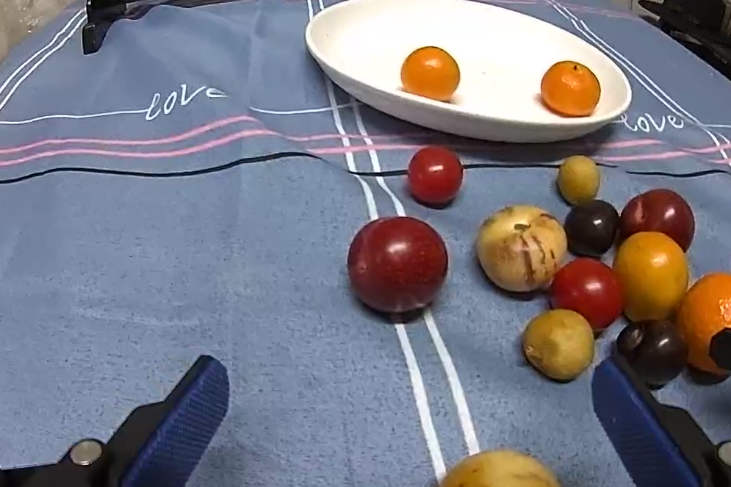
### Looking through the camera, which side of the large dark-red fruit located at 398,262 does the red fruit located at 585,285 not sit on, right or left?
left

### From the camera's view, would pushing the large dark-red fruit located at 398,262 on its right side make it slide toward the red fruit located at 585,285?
no

